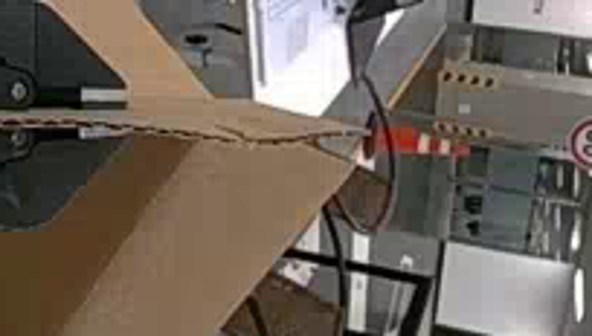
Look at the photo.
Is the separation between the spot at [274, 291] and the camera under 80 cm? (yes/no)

No.

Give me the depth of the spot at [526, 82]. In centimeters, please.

About 753.6 cm.

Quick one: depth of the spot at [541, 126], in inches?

About 299.2 in.

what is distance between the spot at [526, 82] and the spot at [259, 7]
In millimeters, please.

About 7166 mm.

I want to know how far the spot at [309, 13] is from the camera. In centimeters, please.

About 127.6 cm.

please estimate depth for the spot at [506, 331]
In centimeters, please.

About 1080.5 cm.

